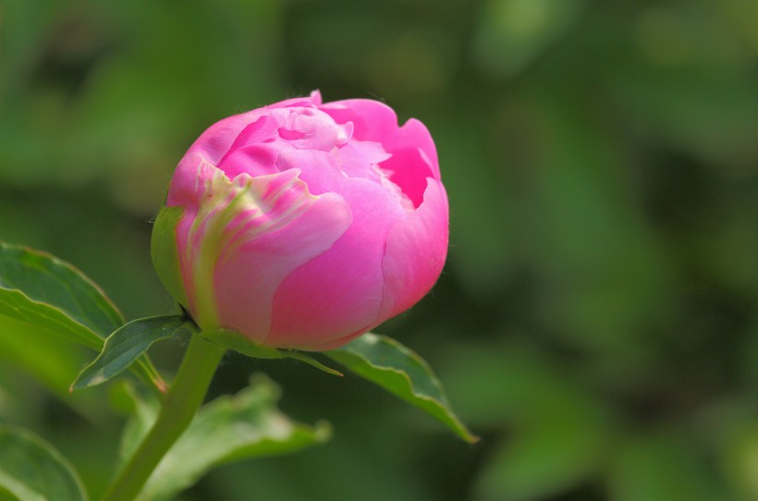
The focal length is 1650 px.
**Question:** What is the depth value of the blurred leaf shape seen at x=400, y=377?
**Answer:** 31.7cm.

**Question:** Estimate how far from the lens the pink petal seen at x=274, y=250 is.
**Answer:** 28.2cm.

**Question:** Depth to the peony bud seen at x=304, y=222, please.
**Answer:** 27.8cm.

